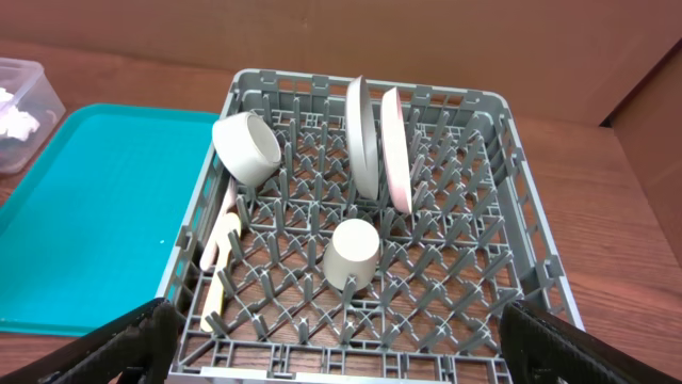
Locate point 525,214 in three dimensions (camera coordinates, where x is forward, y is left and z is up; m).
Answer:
(0.543, -0.297, -0.038)

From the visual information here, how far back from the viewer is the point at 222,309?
0.46 metres

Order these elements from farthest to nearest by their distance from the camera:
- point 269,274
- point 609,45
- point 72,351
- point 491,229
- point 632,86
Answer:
point 632,86 → point 609,45 → point 491,229 → point 269,274 → point 72,351

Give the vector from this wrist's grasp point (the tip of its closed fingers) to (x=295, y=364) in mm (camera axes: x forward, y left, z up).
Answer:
(344, 54, -186)

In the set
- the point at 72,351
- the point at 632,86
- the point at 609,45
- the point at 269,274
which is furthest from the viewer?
the point at 632,86

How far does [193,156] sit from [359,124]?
0.34 m

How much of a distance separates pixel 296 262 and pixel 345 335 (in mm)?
128

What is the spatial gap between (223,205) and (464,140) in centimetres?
45.2

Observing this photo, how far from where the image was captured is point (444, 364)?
0.44 meters

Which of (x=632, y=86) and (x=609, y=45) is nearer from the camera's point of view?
(x=609, y=45)

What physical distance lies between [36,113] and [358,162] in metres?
0.56

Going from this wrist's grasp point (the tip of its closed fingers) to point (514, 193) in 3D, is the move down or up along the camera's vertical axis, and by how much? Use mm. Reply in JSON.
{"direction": "up", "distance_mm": 30}

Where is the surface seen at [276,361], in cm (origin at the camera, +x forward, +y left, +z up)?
(43.6, 7.8, -21.5)

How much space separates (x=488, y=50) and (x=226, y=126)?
509 millimetres

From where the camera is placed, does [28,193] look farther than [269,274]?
Yes

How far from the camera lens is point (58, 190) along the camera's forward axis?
561 mm

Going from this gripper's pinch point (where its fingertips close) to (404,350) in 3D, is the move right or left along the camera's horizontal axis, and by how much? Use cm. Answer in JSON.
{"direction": "right", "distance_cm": 8.8}

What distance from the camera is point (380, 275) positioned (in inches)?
19.92

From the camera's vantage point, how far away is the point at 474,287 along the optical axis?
1.517ft

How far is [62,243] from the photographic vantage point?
0.51 meters

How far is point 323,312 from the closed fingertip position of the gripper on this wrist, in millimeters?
398

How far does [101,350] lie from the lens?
0.217ft

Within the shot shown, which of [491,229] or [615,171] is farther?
[615,171]

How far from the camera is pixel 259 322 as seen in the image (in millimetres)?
435

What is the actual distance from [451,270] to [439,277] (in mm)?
21

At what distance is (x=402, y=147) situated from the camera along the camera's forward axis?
1.426ft

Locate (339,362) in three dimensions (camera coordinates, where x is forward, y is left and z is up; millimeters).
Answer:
(438, -2, -218)
